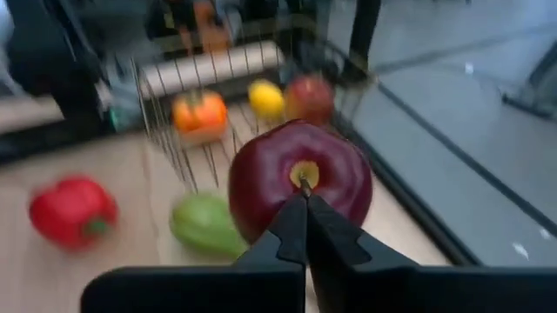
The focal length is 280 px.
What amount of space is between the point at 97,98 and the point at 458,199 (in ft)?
5.047

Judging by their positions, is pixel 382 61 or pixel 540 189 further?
pixel 382 61

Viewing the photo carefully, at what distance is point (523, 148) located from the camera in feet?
5.375

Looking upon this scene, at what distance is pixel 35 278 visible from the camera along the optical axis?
30.5 cm

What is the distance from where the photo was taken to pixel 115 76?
0.552 meters

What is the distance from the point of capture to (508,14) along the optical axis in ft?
9.838

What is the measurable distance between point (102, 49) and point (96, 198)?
2570 mm

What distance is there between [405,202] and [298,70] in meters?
0.319

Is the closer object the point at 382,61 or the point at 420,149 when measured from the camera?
the point at 420,149

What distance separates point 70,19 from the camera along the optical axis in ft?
6.609

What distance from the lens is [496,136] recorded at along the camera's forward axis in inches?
67.22

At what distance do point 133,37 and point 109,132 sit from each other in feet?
8.177

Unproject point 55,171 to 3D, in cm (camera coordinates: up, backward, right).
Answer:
(-2.0, -40.7, -32.9)

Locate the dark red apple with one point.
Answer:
[299,188]

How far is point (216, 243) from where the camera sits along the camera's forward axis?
297 mm

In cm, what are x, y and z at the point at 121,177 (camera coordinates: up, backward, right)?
(-2.8, -40.0, -22.8)

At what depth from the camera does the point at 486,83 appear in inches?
83.11
